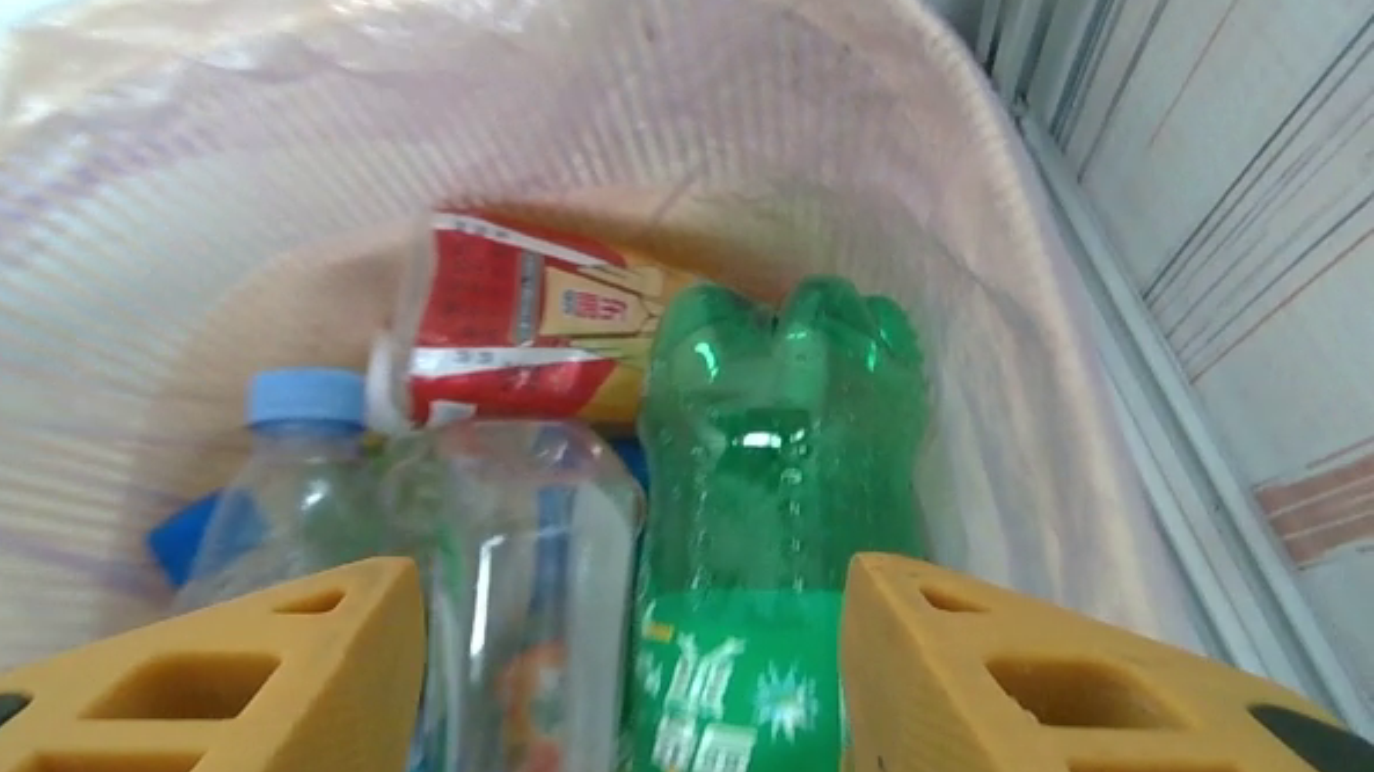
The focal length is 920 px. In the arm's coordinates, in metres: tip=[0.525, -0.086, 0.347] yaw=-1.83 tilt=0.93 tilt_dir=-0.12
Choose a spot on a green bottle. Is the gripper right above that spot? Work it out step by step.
Green bottle: at (784, 483)
Where the gripper would land: (720, 645)
Offset right in the image ≈ 0.013 m
Offset up in the image ≈ 0.028 m
Image right, in the arm's axes = (cos(yaw), sin(yaw)) = (cos(-1.83), sin(-1.83)) = (-0.256, -0.967)
Image up, in the arm's axes = (-sin(yaw), cos(yaw)) = (0.967, -0.256)
Move = offset right × image right + offset up × image up = 0.013 × (-0.256, -0.967) + 0.028 × (0.967, -0.256) = (0.024, -0.020) m
Target = tip + move = (0.525, -0.086) + (0.024, -0.020) = (0.549, -0.106) m
Length of the move = √(0.024² + (-0.020)²) = 0.031 m
Lined up (within 0.02 m)? 0.031 ≥ 0.02, so no
